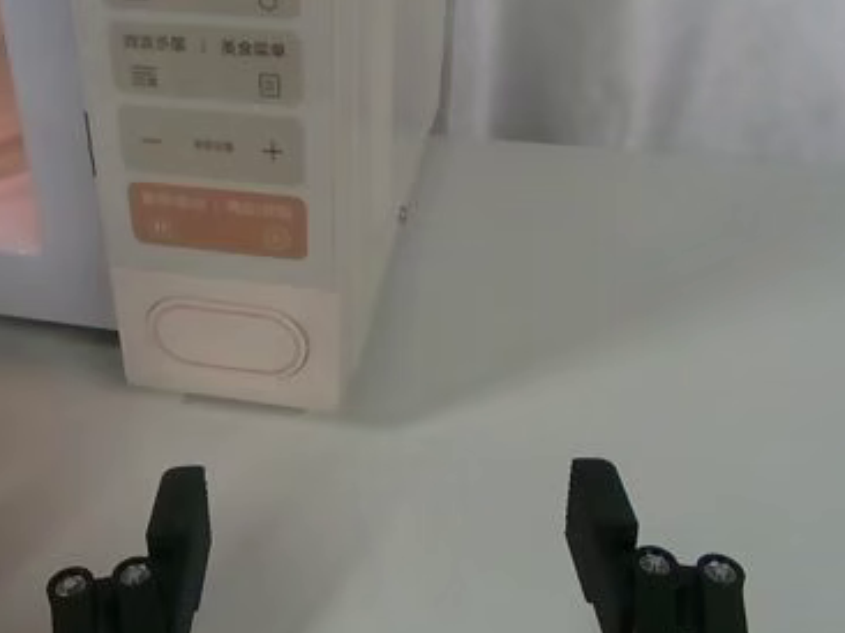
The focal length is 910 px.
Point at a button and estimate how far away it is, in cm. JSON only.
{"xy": [204, 333], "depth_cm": 31.7}
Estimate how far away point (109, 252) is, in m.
0.307
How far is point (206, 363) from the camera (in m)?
0.323
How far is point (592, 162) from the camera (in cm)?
53.2
